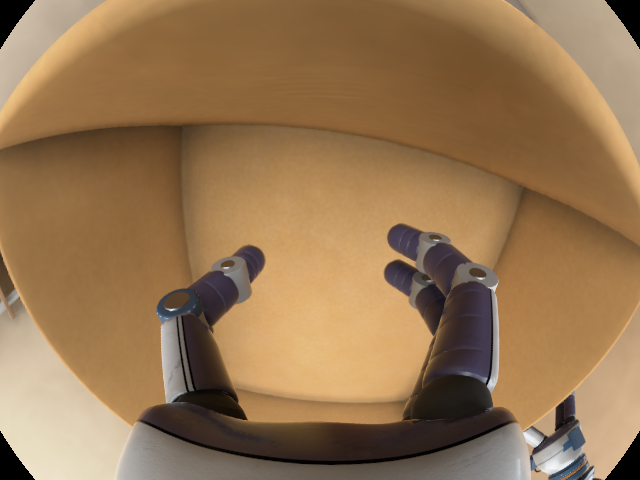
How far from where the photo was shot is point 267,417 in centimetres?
35.3

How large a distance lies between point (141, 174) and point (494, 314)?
247 millimetres

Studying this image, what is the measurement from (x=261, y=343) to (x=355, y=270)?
19.9 centimetres

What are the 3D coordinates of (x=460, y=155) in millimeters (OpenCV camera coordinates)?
(104, -62, 135)

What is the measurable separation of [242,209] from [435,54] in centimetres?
24.0

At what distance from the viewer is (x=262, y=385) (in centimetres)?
39.1

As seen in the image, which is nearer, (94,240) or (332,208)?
(94,240)

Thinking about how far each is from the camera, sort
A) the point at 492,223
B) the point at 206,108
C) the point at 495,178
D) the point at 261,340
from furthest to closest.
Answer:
the point at 261,340, the point at 492,223, the point at 495,178, the point at 206,108

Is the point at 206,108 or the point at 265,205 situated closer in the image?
the point at 206,108

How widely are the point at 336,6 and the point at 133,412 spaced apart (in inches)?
11.65

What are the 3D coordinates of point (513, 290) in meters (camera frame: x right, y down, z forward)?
(0.250, 0.065, 0.209)

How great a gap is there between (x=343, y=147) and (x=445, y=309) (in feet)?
0.602

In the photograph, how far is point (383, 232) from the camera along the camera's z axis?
0.241m

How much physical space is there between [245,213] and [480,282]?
0.226 meters

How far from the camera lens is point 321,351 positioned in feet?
1.080

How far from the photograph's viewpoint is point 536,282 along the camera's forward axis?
0.564ft

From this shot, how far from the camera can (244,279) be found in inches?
4.11

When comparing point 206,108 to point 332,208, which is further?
point 332,208

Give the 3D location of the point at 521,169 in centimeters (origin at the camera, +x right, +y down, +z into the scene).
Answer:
(10.3, -3.6, 7.8)

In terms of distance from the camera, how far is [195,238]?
0.252 meters

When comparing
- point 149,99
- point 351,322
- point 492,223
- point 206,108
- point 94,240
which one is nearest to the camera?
point 149,99

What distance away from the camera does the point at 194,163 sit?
0.214m

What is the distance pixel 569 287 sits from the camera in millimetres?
122
